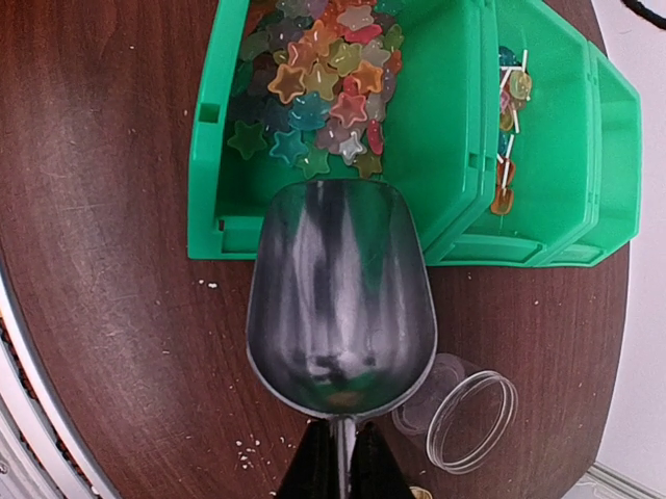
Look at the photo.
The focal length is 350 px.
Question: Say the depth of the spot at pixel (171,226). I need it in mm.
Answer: 185 millimetres

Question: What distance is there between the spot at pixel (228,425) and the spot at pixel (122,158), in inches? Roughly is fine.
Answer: 7 inches

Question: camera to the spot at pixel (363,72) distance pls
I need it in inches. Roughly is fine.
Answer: 7 inches

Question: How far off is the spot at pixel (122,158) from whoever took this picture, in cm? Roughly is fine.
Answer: 17 centimetres

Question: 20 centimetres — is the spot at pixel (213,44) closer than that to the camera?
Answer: yes

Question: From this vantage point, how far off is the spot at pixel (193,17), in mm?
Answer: 172 millimetres

